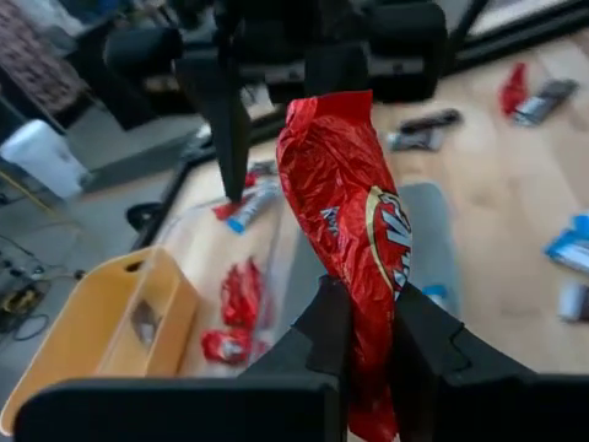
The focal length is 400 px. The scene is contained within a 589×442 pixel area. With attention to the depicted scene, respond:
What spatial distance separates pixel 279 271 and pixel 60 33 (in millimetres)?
5570

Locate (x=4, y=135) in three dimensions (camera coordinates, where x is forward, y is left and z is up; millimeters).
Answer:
(3981, 2737, 807)

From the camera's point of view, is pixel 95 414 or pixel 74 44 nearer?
pixel 95 414

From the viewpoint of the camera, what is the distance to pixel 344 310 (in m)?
0.084

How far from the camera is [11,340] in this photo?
2.558 meters

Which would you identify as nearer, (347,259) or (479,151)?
(347,259)

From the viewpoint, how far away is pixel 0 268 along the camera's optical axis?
3304mm

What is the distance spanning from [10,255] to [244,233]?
3639mm

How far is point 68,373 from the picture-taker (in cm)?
46.0

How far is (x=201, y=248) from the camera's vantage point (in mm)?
591

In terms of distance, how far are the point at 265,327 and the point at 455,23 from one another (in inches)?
19.66

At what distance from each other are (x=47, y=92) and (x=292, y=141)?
19.962ft

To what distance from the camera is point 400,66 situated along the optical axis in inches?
8.57

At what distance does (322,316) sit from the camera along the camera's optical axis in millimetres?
80

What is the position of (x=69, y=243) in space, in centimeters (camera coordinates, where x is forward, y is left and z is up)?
(318.6, 172.0, -17.6)

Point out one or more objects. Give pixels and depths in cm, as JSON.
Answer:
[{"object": "red candy", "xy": [342, 209], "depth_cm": 10.1}]

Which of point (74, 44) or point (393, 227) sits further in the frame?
point (74, 44)

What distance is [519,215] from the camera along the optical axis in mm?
364
